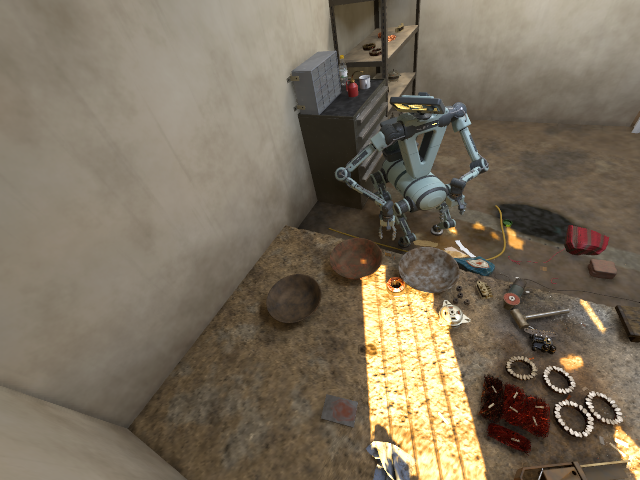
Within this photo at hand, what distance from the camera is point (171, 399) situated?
5.244ft

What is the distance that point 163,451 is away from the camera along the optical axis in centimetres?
143.1

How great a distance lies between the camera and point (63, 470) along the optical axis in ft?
2.488

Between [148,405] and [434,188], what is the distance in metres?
2.084

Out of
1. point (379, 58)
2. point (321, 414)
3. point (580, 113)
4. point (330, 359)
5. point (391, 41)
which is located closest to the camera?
point (321, 414)

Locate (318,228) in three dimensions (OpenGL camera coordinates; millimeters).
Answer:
(-13, 101, -2551)

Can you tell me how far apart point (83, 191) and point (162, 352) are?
3.119ft

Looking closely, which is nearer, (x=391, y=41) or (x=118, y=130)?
(x=118, y=130)

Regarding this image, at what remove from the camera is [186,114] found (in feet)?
4.664

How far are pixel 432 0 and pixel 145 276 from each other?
11.109ft

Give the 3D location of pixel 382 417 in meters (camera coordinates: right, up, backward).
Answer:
(0.293, -0.831, -1.367)

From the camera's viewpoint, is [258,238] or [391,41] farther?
[391,41]

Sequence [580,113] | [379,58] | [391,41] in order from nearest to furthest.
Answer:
[379,58]
[391,41]
[580,113]

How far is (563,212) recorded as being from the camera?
220.0 centimetres

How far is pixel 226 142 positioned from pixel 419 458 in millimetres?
1825

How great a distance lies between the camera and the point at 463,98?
10.588 ft

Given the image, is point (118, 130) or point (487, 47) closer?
point (118, 130)

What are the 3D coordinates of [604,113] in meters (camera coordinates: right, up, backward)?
(2.703, 1.202, -2.773)

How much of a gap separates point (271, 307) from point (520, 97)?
10.592ft

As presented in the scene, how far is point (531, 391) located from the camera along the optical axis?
1334 millimetres

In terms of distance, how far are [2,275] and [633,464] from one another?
2382 mm

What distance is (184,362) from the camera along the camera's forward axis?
1.735 meters

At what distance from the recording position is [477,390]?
1.376m
